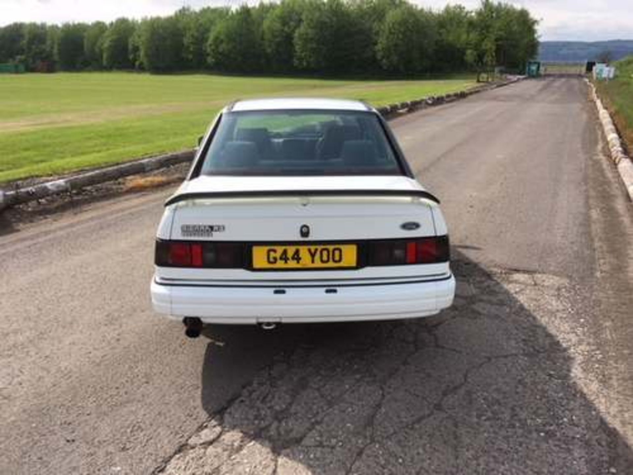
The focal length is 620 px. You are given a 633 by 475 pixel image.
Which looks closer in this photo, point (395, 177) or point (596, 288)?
point (395, 177)

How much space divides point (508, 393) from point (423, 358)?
606 millimetres

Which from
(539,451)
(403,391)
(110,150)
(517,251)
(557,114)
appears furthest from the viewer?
(557,114)

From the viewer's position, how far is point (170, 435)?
3102 mm

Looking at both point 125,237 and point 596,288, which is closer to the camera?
point 596,288

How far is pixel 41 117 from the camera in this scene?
2461 cm

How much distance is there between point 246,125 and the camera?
4633 mm

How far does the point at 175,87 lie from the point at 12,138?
42.8 metres

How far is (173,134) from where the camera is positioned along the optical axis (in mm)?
17391

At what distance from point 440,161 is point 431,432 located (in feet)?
32.3

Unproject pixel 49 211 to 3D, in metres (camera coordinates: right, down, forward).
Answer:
(-3.54, -0.34, 8.23)

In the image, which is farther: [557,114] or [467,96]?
[467,96]

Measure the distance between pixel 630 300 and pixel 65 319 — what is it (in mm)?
4390

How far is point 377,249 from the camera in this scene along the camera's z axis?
11.4 feet

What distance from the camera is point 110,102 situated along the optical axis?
35312 millimetres

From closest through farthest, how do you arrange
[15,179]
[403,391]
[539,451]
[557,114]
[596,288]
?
[539,451]
[403,391]
[596,288]
[15,179]
[557,114]

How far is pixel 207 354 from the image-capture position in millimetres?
3994

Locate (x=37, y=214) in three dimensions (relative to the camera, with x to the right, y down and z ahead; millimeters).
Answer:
(-3615, -297, 8047)

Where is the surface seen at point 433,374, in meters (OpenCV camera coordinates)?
(0.70, 0.82, 3.73)

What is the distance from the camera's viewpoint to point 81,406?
133 inches

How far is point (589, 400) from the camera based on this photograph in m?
3.44

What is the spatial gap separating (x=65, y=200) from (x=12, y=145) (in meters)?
7.04

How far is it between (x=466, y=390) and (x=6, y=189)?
7.23 meters
